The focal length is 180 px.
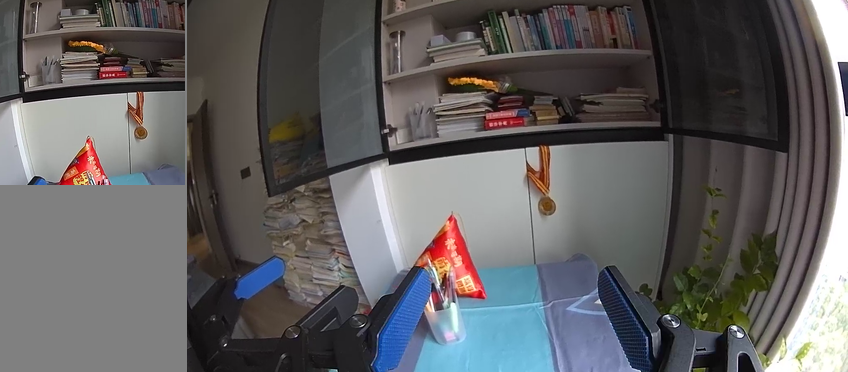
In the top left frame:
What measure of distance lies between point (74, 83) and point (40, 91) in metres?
0.172

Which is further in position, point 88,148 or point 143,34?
point 143,34

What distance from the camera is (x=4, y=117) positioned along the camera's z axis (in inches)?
29.86

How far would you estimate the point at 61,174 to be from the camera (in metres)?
0.843

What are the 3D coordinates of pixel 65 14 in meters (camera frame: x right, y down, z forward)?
(-0.156, -0.416, 0.866)

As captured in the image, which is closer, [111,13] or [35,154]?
[35,154]

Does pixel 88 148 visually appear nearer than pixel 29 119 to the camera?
Yes

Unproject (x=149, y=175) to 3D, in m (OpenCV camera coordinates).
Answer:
(0.220, 0.319, 0.606)

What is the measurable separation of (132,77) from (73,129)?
38.7cm

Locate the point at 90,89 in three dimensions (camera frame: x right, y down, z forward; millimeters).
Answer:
(-11, -14, 838)

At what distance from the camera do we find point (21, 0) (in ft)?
2.641

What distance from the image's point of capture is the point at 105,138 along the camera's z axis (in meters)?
0.832

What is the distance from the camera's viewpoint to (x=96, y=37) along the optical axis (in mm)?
973

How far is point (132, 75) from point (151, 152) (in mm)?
414

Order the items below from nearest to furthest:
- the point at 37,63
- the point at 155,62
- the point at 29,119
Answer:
the point at 29,119, the point at 37,63, the point at 155,62

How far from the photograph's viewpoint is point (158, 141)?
837 mm

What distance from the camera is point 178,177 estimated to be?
1.797 feet

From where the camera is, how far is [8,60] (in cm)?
75.3

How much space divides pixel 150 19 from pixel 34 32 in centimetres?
64.7

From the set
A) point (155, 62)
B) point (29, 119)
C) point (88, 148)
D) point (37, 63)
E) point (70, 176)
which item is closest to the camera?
point (70, 176)

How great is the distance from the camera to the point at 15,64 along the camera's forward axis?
80.6cm

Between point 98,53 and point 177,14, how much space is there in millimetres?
567

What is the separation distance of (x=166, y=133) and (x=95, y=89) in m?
0.428
